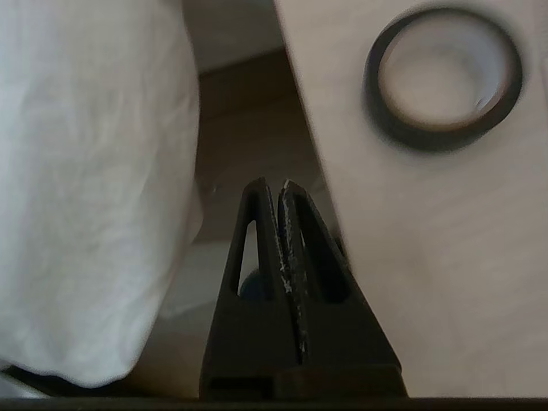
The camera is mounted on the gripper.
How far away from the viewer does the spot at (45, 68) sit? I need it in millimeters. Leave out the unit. 144
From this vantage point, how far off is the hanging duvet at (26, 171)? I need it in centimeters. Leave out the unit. 15.7
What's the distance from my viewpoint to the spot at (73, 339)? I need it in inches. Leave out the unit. 8.1
